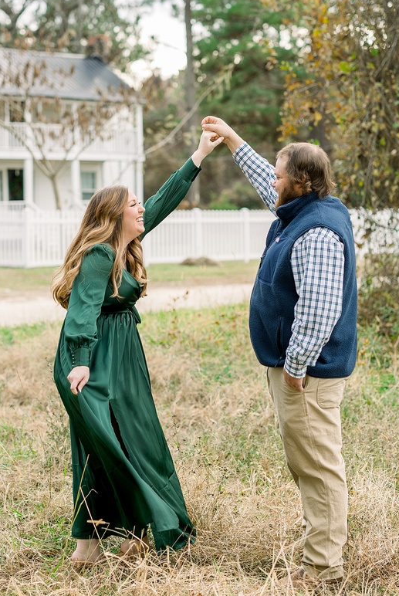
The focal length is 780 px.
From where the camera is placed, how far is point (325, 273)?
3.00m

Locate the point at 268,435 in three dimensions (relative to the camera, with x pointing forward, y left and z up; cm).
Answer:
(492, -44, -87)

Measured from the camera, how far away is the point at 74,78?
96.6 ft

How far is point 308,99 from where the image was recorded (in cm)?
778

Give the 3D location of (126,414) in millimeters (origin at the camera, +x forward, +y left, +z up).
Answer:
(3508, 328, -528)

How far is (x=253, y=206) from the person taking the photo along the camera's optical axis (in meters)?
32.4

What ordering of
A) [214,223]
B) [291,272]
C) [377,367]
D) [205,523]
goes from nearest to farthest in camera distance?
[291,272]
[205,523]
[377,367]
[214,223]

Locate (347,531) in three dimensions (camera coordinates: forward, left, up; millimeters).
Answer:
(3414, -651, -1026)

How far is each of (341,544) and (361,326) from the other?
14.5 ft

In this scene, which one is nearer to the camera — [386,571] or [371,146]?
[386,571]

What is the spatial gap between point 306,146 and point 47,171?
67.1 feet

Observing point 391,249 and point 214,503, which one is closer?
point 214,503

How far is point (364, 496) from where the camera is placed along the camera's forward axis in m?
3.87

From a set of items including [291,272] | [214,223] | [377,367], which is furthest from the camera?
[214,223]

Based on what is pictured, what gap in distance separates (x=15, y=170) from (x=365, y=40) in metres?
24.0

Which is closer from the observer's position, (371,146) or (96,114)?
(371,146)

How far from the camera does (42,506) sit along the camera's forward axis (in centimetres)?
422

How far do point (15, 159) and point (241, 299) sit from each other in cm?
1950

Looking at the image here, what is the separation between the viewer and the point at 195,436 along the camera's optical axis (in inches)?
193

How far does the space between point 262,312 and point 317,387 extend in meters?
0.38

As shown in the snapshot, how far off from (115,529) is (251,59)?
25.2 m

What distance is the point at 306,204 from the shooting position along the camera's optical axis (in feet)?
10.4

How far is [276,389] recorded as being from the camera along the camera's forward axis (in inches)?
129
